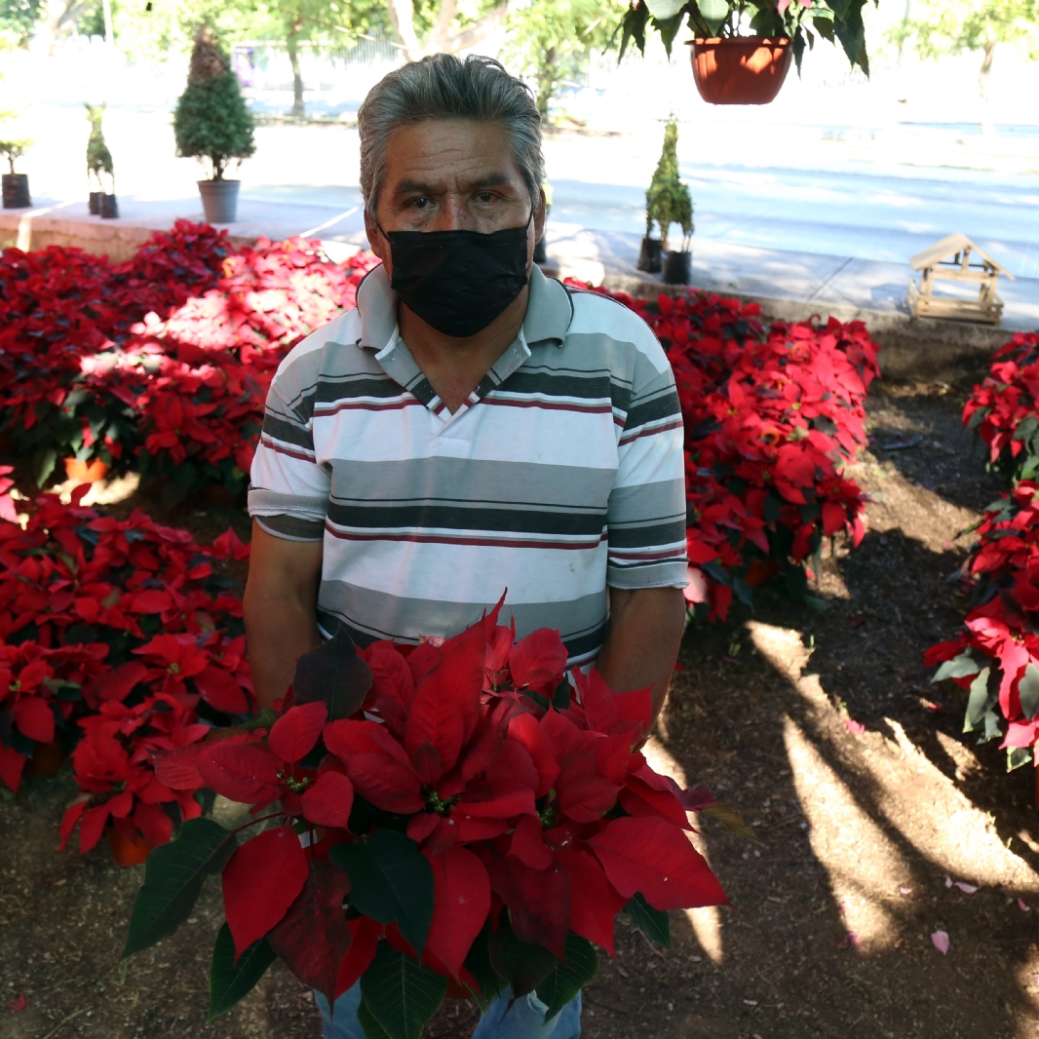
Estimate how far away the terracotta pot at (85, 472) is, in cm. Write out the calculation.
Opposite edges: (64, 467), (109, 469)
Physical size ≈ 21.0 cm
Size in the image = √((109 - 64)² + (469 - 467)²) = 45 px
Focal length ≈ 1020 px
Distance from the camera = focal length · physical size / size in the image = 1020 · 21.0 / 45 = 476.0 cm
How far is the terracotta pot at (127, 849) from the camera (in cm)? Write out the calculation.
Opposite edges: (106, 830), (153, 848)
Physical size ≈ 13.0 cm
Size in the image = √((153 - 106)² + (848 - 830)²) = 50 px
Distance from the camera = focal length · physical size / size in the image = 1020 · 13.0 / 50 = 265.2 cm
